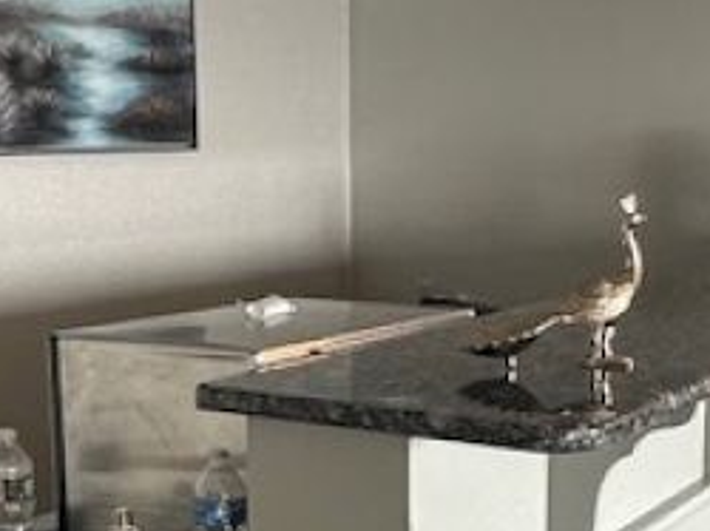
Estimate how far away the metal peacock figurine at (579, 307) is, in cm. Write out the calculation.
Edges: (471, 352), (638, 195)
True size ≈ 26.8 cm
Size in the image = √((638 − 471)² + (352 − 195)²) = 229 px
Focal length ≈ 1460 px
Distance = focal length × true size ÷ size in the image = 1460 × 26.8 ÷ 229 = 170.9 cm
